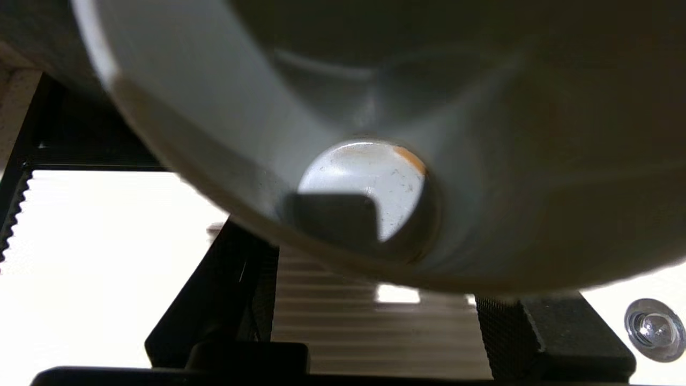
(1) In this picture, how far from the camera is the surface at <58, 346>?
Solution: It's 5.2 inches away.
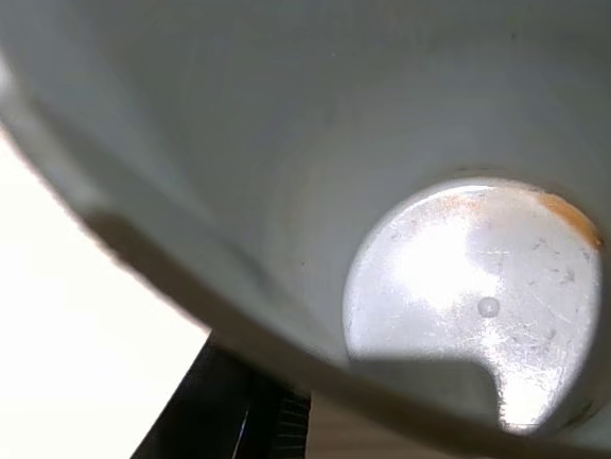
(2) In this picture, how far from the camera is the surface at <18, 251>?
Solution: It's 7.9 inches away.
